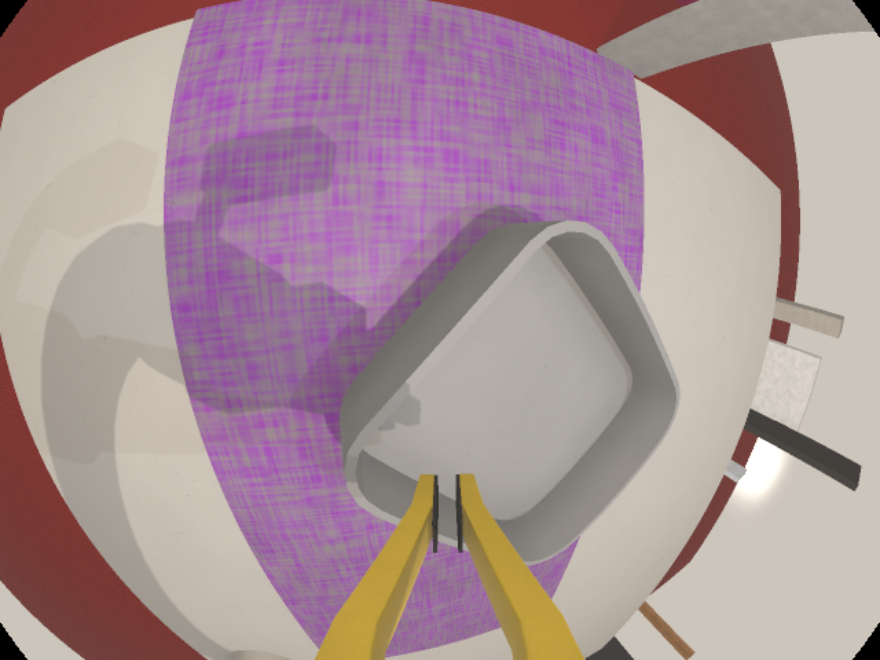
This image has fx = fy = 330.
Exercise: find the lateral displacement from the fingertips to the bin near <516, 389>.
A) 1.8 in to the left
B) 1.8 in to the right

B

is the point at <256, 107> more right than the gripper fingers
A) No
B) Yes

A

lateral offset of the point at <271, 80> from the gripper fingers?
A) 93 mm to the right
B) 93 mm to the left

B

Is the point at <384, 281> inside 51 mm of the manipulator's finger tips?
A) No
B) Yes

A

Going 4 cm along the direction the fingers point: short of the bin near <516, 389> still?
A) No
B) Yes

B

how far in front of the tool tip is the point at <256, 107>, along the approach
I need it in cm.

0.5 cm

